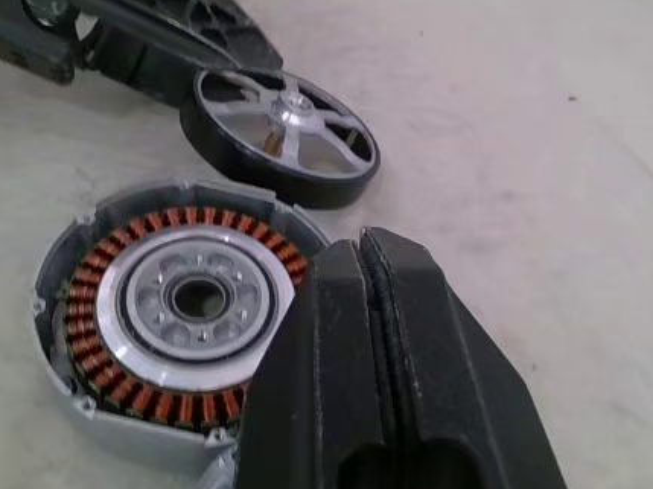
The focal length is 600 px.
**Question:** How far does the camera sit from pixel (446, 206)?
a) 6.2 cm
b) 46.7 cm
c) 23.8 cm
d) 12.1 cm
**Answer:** c

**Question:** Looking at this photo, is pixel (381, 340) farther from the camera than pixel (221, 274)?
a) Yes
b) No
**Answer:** b

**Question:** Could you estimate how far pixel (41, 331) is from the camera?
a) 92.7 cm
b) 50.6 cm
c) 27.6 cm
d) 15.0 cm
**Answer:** d

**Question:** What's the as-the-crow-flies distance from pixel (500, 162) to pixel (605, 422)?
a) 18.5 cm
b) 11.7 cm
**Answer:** b

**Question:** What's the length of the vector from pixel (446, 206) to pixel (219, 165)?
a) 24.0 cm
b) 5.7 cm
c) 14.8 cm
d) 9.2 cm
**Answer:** d

